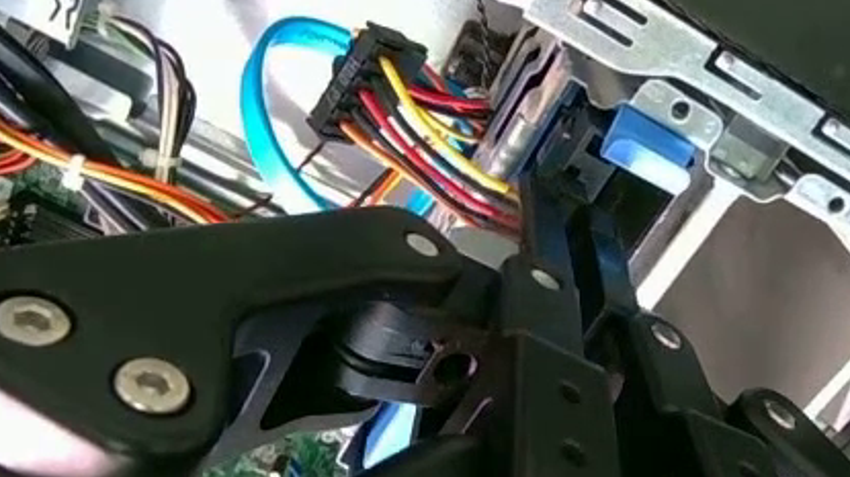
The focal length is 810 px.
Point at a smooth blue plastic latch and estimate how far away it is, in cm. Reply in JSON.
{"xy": [642, 146], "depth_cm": 14.4}
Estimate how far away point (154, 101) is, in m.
0.301
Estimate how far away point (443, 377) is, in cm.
11.4
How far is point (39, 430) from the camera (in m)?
0.064
